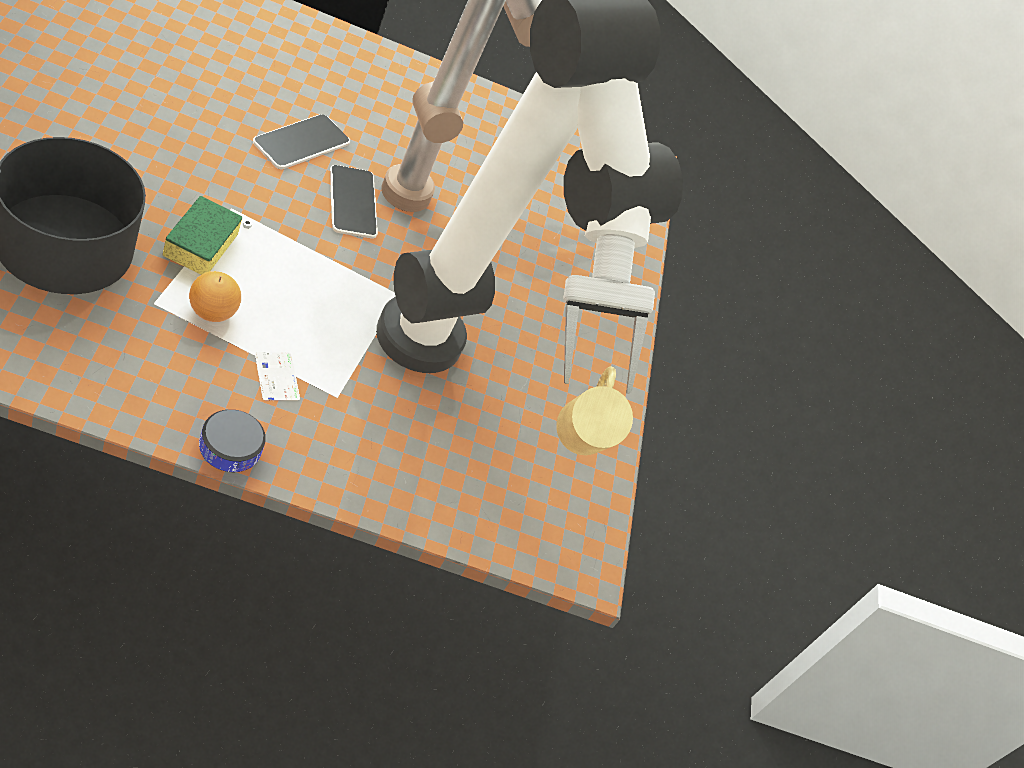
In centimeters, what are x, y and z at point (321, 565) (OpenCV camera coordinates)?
(-39.9, 38.1, 269.8)

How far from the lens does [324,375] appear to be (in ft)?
6.18

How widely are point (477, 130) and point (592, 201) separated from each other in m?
0.80

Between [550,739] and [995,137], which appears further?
[995,137]

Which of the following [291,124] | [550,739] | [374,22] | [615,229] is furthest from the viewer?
[374,22]

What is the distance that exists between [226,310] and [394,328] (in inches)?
9.97

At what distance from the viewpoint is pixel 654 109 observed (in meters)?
4.14

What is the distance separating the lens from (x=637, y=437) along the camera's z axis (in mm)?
2025

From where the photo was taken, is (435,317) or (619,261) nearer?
(619,261)

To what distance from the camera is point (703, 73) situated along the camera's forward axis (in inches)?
172.14

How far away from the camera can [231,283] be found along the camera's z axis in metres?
1.84

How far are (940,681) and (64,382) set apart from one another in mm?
1809

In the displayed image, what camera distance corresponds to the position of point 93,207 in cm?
192.5

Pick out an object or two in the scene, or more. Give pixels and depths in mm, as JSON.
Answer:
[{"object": "phone", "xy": [301, 141], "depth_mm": 2165}, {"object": "sponge", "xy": [202, 235], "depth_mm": 1916}]

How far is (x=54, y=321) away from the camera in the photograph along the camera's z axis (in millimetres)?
1781

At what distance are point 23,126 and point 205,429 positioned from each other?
63.1cm

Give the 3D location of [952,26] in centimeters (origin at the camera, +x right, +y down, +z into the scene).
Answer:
(132.5, -107.5, 387.0)

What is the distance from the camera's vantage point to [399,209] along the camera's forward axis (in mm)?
2158
